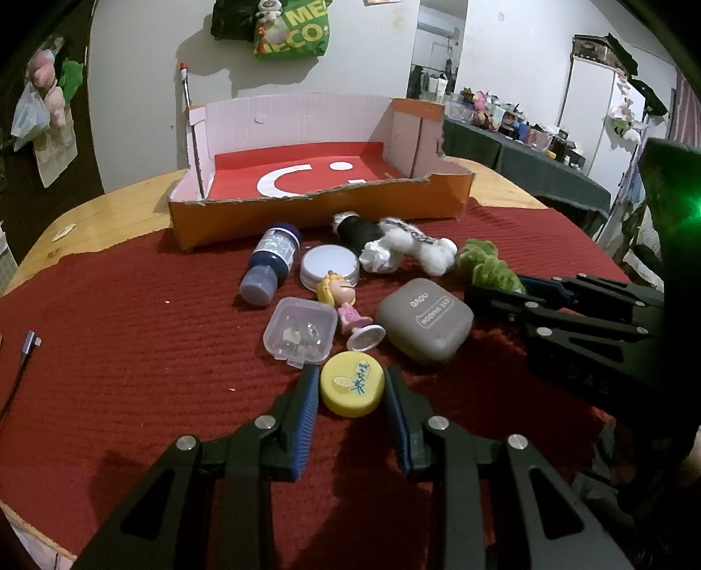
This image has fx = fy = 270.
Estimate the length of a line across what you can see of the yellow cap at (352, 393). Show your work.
Real size ≈ 3.0 cm
Edges: (352, 351), (352, 417)
Size in pixels = 417 - 351 = 66 px
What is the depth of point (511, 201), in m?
0.359
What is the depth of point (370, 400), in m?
0.108
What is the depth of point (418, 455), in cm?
6.6
